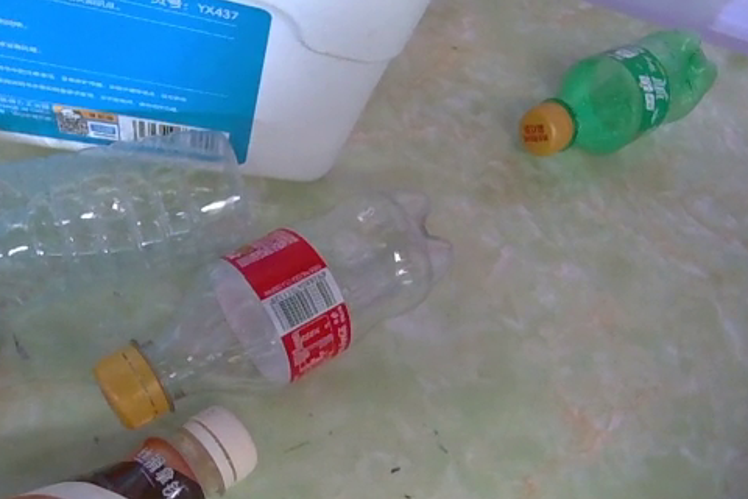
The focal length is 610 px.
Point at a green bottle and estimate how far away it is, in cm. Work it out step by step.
Position in the image: (627, 91)
Edges: (595, 57), (636, 138)
Apparent span = √((636 - 595)² + (138 - 57)²) = 91 px
Real span ≈ 5.6 cm
Distance = focal length × real span / apparent span = 610 × 5.6 / 91 = 37.5 cm
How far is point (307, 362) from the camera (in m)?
0.252
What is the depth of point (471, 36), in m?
0.428
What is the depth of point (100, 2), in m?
0.210
